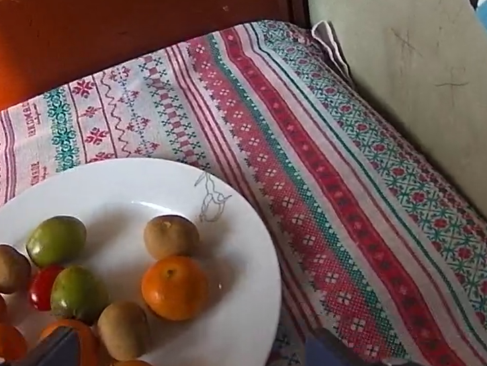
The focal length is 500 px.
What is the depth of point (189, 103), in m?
0.367
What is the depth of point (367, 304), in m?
0.227
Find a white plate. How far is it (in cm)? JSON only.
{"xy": [210, 360], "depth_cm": 22.6}
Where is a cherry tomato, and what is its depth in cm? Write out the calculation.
Position in the image: (42, 284)
Opposite edges: (36, 309), (50, 266)
Span in the image = √((50 - 36)² + (309 - 266)²) = 45 px
Real span ≈ 2.5 cm
Depth = focal length × real span / span in the image = 500 × 2.5 / 45 = 27.8 cm
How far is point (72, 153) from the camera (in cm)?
35.9
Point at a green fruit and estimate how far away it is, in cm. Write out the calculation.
Position in the image: (57, 241)
Opposite edges: (26, 246), (86, 234)
Span in the image = √((86 - 26)² + (246 - 234)²) = 61 px
Real span ≈ 3.5 cm
Depth = focal length × real span / span in the image = 500 × 3.5 / 61 = 28.7 cm
